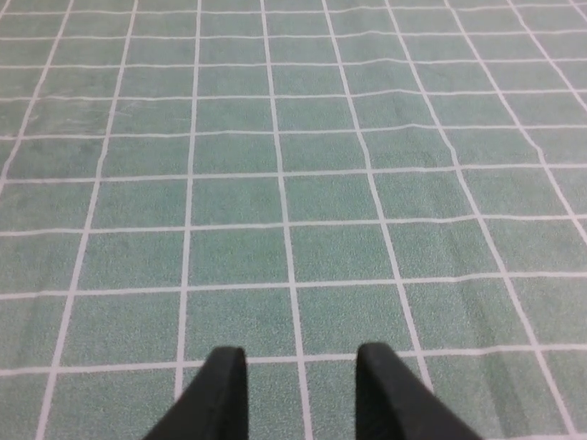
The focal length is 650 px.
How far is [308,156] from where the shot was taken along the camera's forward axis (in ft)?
1.161

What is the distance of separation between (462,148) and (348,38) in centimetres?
13.8

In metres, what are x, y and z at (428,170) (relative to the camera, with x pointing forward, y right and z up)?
(0.348, 0.072, 0.026)

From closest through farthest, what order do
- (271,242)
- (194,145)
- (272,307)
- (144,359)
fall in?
(144,359)
(272,307)
(271,242)
(194,145)

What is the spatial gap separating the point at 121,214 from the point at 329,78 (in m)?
0.171

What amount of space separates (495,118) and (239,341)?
216 millimetres

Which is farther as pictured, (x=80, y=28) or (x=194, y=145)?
(x=80, y=28)

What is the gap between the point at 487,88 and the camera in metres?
0.411

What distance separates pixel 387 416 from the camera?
0.092 m

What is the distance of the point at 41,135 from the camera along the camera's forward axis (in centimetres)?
36.2

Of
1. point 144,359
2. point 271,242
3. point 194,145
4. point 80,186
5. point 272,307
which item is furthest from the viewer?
point 194,145

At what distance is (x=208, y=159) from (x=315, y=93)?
0.302 feet

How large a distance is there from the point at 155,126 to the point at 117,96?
42 mm

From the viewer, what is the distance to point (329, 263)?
0.968 ft

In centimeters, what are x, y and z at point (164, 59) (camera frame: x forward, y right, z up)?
(42.9, -8.5, 10.6)

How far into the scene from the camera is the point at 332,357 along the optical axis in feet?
0.844

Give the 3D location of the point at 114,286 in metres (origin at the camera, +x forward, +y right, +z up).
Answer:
(0.281, -0.078, -0.029)

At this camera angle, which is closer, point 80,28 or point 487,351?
point 487,351

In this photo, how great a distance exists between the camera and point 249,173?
0.342m

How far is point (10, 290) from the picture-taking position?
0.277 meters

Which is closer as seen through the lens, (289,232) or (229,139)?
(289,232)

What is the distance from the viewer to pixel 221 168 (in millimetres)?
344

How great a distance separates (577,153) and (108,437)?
0.930ft
